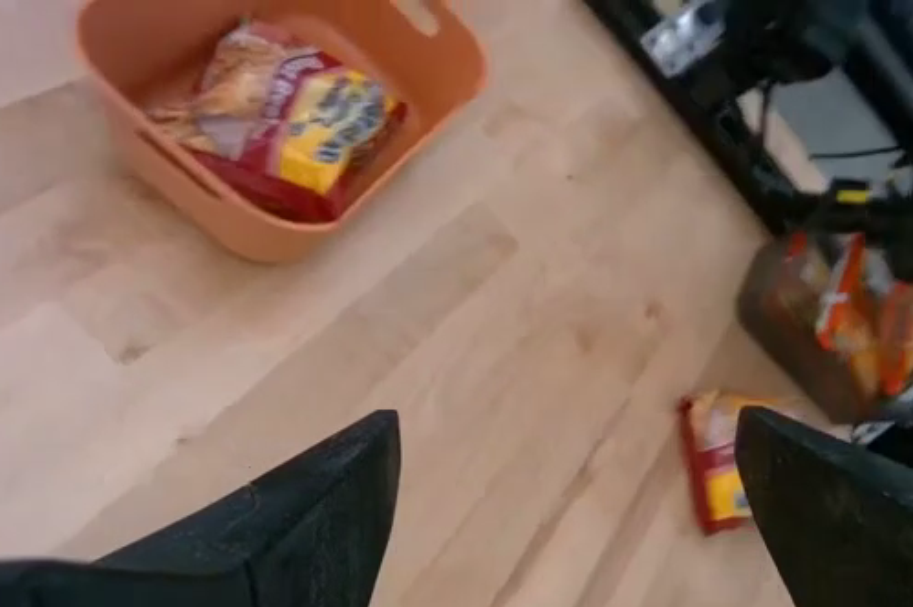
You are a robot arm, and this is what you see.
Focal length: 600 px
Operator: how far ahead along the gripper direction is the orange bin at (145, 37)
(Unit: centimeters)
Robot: 23.2 centimeters
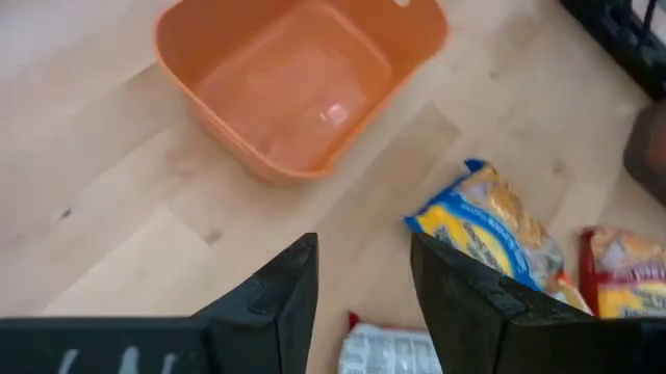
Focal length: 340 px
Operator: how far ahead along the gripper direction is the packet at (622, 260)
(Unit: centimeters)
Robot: 19.6 centimeters
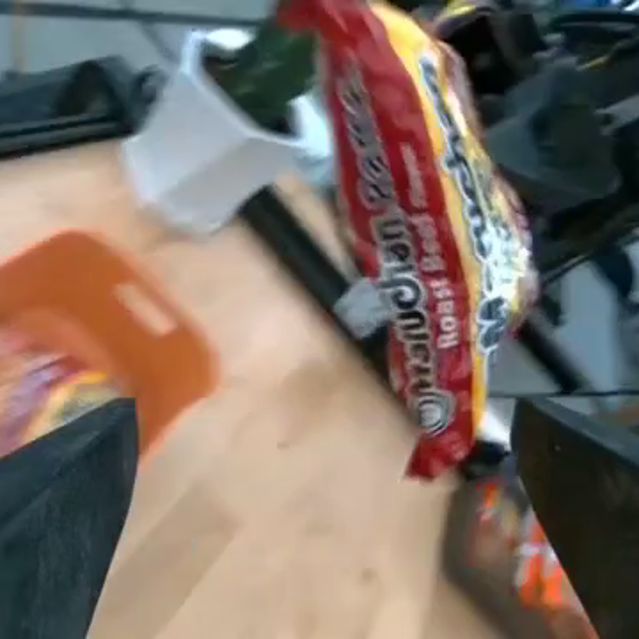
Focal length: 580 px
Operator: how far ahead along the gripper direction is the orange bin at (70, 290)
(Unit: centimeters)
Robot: 28.1 centimeters
